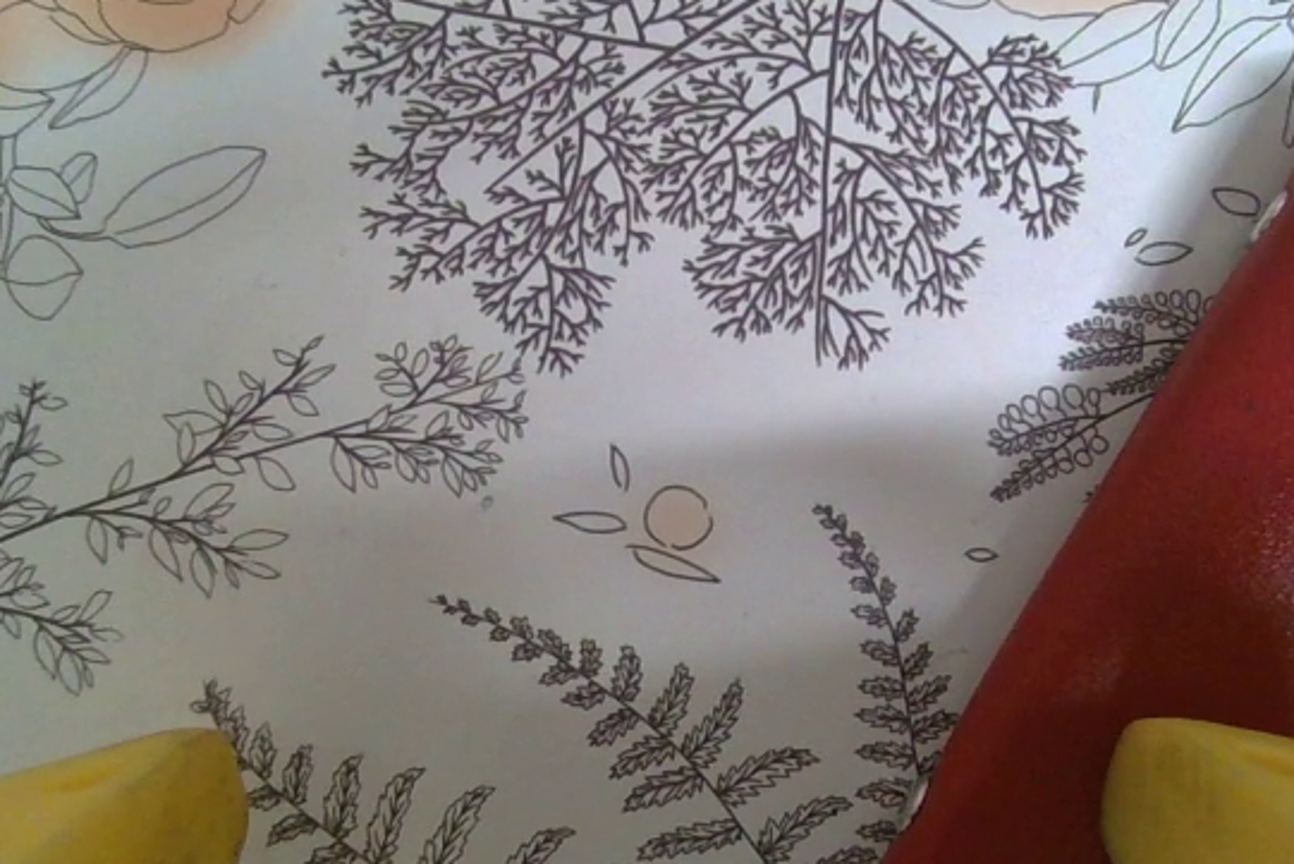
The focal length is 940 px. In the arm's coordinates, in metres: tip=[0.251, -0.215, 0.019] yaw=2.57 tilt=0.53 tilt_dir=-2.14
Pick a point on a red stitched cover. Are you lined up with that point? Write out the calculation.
Red stitched cover: pixel (1244, 577)
Going straight down, the gripper lands at: (700, 744)
Gap right in the picture ≈ 0.052 m
Gap up in the picture ≈ 0.018 m
Picture right, in the arm's axes = (cos(yaw), sin(yaw)) = (cos(2.57), sin(2.57)) = (-0.841, 0.541)
Picture up, in the arm's axes = (-sin(yaw), cos(yaw)) = (-0.541, -0.841)
Move = gap right * picture right + gap up * picture up = 0.052 * (-0.841, 0.541) + 0.018 * (-0.541, -0.841) = (-0.053, 0.013) m
New position = tip + move = (0.251, -0.215) + (-0.053, 0.013) = (0.198, -0.202) m
Distance to move = sqrt((-0.053)^2 + 0.013^2) = 0.055 m
Lined up (within 0.02 m)? 0.055 >= 0.02, so no
